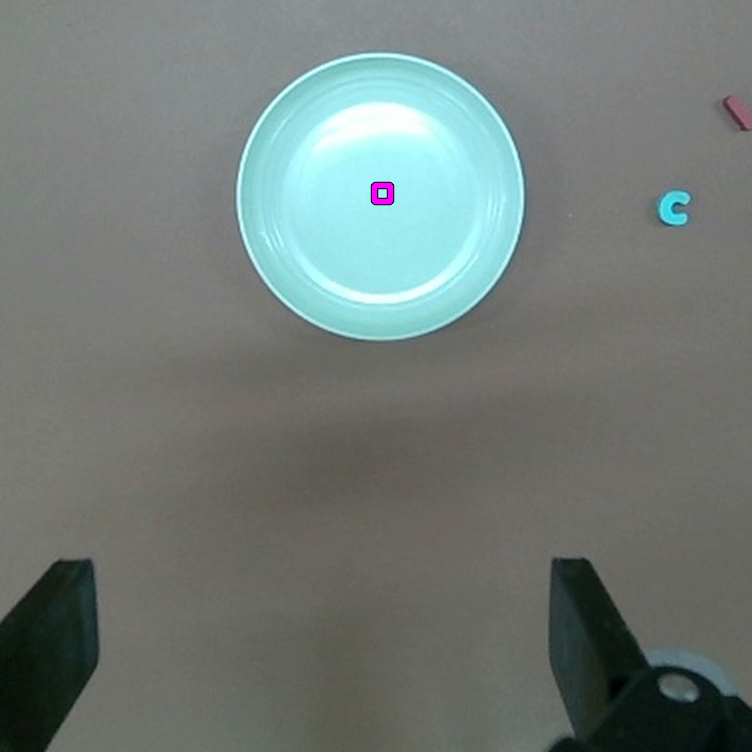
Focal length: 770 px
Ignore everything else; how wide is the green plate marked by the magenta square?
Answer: Approx. 19.8 cm.
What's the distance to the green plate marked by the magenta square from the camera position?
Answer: Approx. 54.9 cm.
